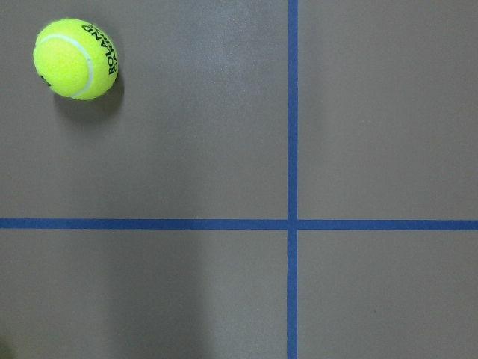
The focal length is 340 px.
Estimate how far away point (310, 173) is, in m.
0.34
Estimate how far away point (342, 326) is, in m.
0.34
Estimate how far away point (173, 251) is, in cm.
33.7
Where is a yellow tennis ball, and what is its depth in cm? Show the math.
Pixel: (75, 56)
Edges: (68, 96), (84, 21)
Size in pixels = √((84 - 68)² + (96 - 21)²) = 77 px
Real size ≈ 6.5 cm
Distance from the camera = focal length · real size / size in pixels = 340 · 6.5 / 77 = 28.7 cm
